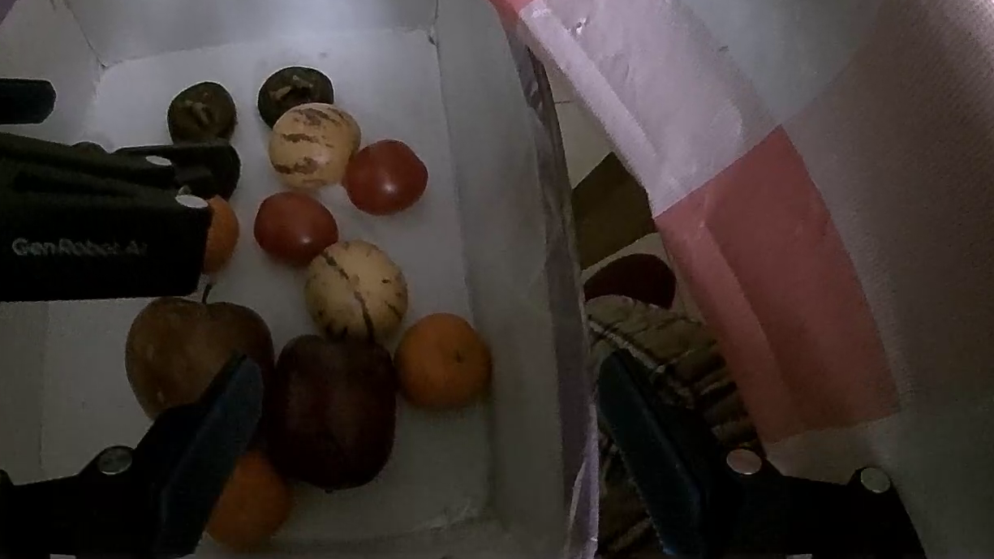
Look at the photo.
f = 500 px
> Suppose a tracker confused the two and placed the smaller orange located at (445, 363) at the dark round fruit located at (287, 88)'s location. In the image, is its error toward the right or left?
A) right
B) left
B)
> Moving from the dark round fruit located at (287, 88) to the smaller orange located at (445, 363), does the horizontal pixel coordinate increase?
A) no
B) yes
B)
